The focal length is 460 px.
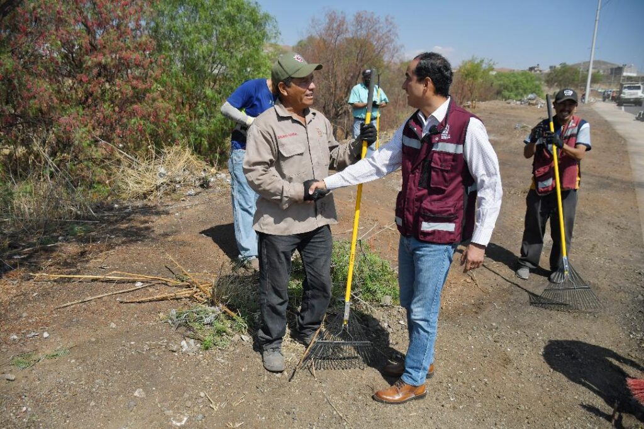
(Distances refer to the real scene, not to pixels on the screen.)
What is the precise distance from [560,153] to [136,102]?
657 centimetres

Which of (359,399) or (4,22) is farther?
(4,22)

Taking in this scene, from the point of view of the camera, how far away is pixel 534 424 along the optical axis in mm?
2930

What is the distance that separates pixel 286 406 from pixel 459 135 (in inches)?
79.7

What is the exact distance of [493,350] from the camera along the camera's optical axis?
3.74 meters

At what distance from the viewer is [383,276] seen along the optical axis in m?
4.41

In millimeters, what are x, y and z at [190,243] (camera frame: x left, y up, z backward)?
(1537, -339, -5336)

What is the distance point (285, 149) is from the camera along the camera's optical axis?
9.80 feet

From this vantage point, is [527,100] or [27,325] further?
[527,100]

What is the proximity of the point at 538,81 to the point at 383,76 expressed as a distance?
36.8 m

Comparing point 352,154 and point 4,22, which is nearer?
point 352,154

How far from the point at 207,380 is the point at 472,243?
199 cm

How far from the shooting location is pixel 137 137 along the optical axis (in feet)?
25.7

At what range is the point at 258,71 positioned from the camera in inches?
339

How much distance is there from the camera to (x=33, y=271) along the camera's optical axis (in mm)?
4395

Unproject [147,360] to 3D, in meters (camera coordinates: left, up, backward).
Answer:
(1.24, -1.03, -3.23)

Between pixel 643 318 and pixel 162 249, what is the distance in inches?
192

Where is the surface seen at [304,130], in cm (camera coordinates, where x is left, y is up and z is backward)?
(12, 56, -307)

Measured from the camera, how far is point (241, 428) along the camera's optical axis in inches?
109

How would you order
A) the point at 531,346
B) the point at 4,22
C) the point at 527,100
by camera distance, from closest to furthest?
1. the point at 531,346
2. the point at 4,22
3. the point at 527,100

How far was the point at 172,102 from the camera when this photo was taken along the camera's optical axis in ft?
27.2

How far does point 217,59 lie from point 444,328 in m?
6.72

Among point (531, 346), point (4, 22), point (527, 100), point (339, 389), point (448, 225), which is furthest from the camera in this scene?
point (527, 100)
